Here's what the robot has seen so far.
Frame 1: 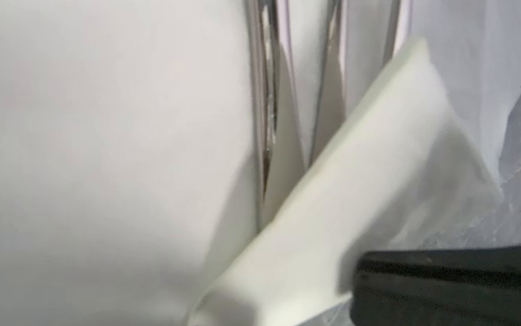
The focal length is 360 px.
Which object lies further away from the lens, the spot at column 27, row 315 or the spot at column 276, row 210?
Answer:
The spot at column 276, row 210.
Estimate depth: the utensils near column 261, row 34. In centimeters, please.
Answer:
About 8.4 centimeters.
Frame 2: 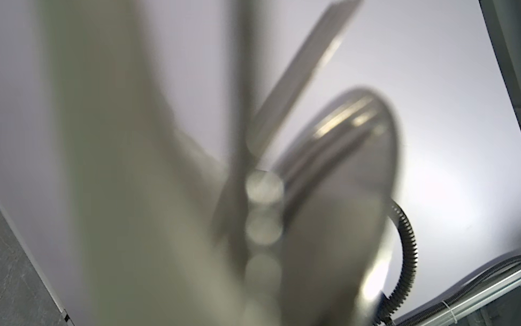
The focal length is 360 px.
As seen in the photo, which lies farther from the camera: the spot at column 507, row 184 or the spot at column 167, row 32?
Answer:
The spot at column 507, row 184.
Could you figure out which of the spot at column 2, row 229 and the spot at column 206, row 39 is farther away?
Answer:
The spot at column 206, row 39.
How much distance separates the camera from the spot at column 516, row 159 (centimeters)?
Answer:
About 79.9 centimeters.
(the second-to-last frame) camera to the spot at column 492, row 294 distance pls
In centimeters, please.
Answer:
About 8.8 centimeters.
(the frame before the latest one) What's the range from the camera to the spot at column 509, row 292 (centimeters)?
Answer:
About 8.7 centimeters.
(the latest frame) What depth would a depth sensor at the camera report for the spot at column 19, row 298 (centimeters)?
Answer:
About 48.7 centimeters.
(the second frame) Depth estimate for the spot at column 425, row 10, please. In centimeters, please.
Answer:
About 71.0 centimeters.
